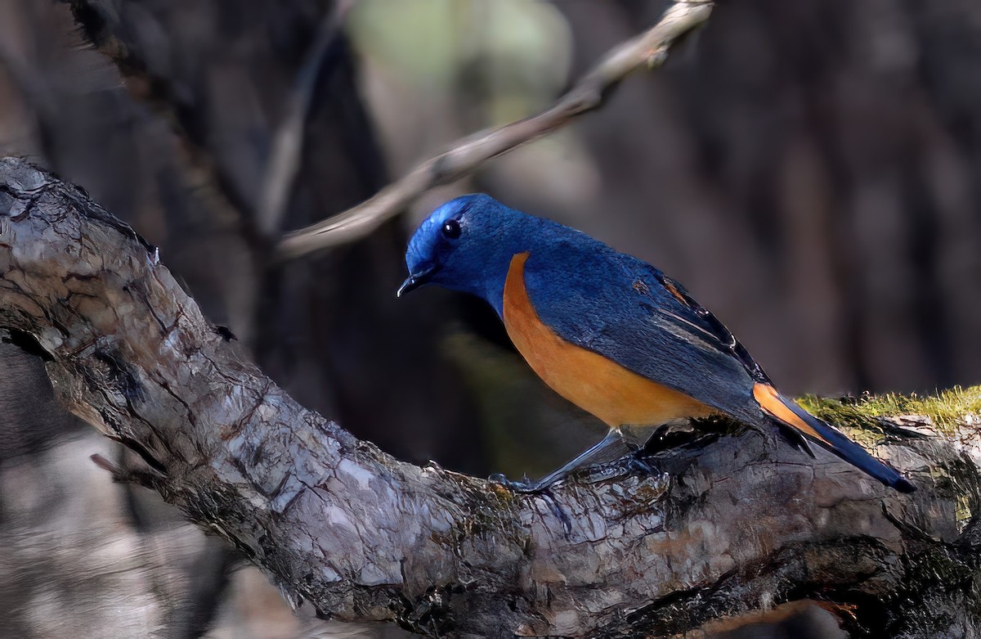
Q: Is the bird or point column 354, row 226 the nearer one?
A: bird
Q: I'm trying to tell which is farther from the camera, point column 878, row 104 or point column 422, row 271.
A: point column 878, row 104
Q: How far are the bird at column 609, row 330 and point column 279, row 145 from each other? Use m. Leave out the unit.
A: 0.104
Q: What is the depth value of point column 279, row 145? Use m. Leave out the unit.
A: 0.272
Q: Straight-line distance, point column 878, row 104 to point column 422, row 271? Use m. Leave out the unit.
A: 0.150
